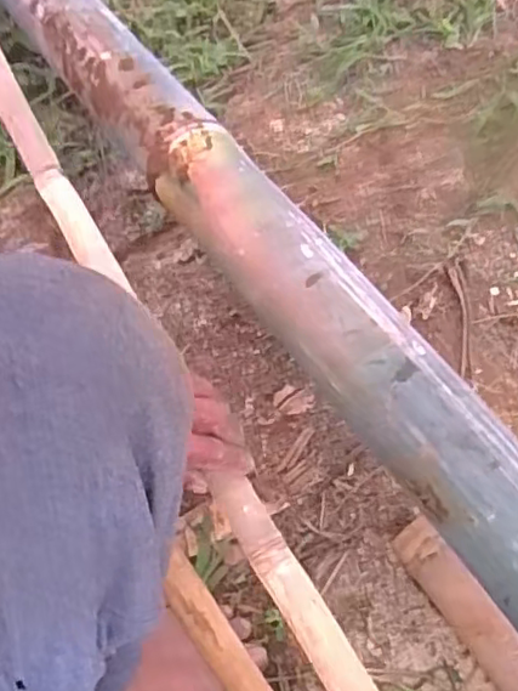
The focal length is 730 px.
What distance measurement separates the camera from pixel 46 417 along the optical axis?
0.246 m

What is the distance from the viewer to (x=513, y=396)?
716mm

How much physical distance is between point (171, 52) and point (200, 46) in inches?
1.53

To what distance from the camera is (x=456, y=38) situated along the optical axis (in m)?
0.985

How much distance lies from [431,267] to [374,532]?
30.0 cm

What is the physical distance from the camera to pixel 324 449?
2.253 feet

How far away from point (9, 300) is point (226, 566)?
16.61 inches

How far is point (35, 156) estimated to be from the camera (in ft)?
2.345

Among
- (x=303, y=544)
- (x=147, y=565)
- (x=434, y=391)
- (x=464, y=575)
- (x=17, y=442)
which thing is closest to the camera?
(x=17, y=442)

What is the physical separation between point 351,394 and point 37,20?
1.814ft

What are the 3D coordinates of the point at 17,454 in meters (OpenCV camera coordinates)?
(-0.080, 0.037, 0.246)

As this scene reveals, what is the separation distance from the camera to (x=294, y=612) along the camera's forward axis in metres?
0.474

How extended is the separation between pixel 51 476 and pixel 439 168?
737mm

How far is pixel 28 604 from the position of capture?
26.4 cm

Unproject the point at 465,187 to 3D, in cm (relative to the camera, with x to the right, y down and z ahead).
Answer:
(24.2, -18.2, 86.2)

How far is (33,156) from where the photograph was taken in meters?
0.718

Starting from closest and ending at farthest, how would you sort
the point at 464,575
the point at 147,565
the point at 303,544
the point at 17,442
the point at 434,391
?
1. the point at 17,442
2. the point at 147,565
3. the point at 434,391
4. the point at 464,575
5. the point at 303,544

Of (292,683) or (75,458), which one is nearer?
(75,458)

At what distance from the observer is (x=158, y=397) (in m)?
0.286

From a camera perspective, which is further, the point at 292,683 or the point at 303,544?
the point at 303,544

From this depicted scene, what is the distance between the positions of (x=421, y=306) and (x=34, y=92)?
1.799ft

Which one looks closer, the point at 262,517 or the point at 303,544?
the point at 262,517

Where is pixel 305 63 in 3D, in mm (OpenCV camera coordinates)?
(62, -359, 985)
